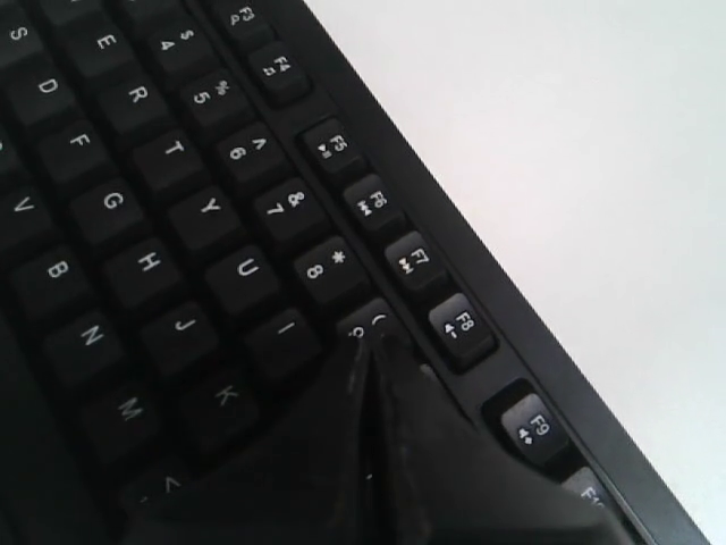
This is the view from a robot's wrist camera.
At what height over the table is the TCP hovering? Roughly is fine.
36 mm

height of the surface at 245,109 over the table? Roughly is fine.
25 mm

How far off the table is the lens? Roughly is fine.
161 mm

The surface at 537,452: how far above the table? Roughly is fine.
24 mm

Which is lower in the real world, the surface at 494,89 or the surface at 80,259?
the surface at 494,89

